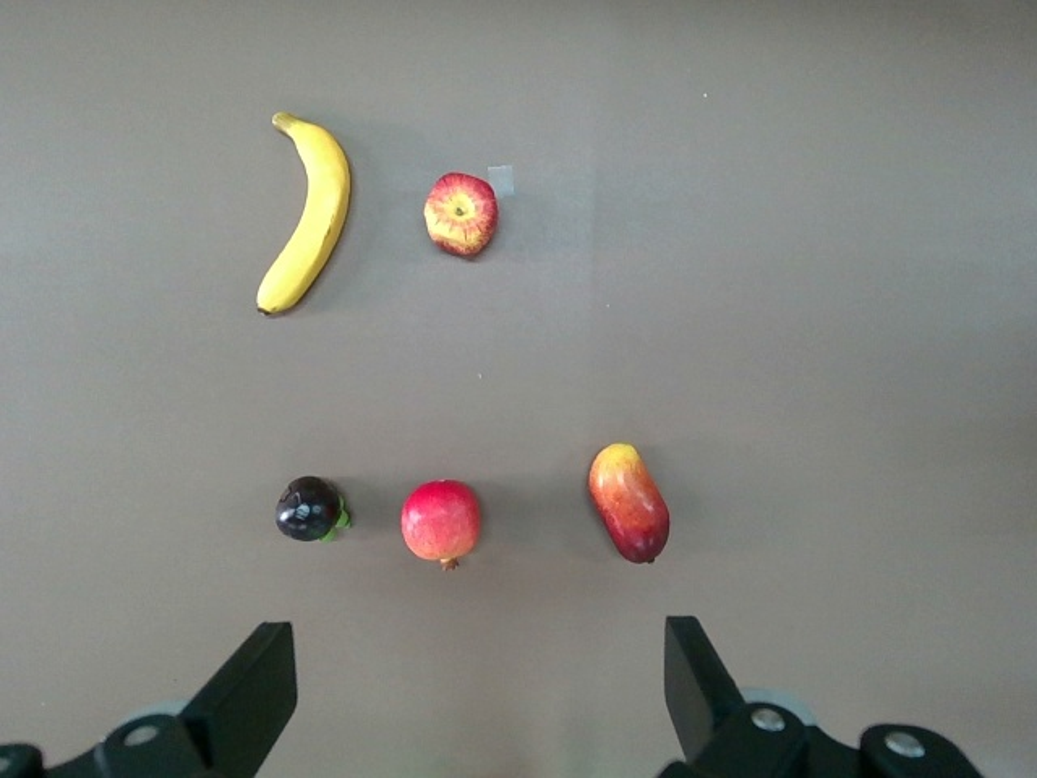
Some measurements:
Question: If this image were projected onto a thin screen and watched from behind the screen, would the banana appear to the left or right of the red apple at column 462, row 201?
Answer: Right

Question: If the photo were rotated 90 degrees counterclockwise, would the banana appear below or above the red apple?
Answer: Below

